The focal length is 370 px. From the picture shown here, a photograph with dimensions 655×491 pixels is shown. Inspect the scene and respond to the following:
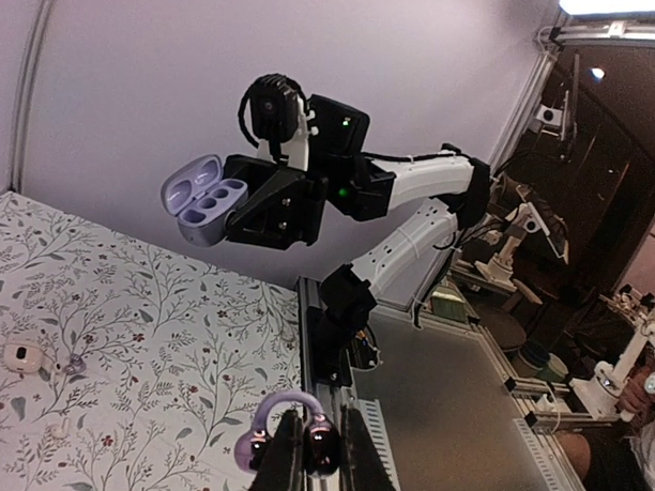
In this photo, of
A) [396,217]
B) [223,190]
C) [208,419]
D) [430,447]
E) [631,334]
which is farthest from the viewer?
[631,334]

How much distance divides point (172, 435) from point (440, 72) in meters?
0.754

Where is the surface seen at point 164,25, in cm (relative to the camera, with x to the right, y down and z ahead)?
(-31.0, -42.0, 56.1)

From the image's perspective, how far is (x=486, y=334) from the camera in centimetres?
95.8

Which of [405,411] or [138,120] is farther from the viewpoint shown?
[138,120]

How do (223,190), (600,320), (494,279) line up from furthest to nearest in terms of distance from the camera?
(600,320) > (494,279) > (223,190)

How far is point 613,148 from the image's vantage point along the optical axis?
256.6 cm

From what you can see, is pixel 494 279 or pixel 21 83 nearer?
pixel 21 83

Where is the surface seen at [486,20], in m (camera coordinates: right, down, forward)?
(0.327, -0.456, 0.601)

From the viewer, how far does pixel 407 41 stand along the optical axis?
2.024 ft

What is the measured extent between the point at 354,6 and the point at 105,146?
22.56 inches

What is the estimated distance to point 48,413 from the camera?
0.988ft

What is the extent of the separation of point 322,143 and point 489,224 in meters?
0.572

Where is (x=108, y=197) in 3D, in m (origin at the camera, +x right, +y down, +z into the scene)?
(-0.476, -0.103, 0.693)

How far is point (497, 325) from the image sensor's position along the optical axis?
187.0 centimetres

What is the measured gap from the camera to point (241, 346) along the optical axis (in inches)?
21.89

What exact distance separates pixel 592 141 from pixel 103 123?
3480mm

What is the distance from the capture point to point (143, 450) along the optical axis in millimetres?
330

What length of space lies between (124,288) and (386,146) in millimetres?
557

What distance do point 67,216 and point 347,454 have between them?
2.594ft

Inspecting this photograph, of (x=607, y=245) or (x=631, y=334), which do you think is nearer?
(x=631, y=334)

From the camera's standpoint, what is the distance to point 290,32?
59.6cm

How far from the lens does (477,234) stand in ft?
2.592
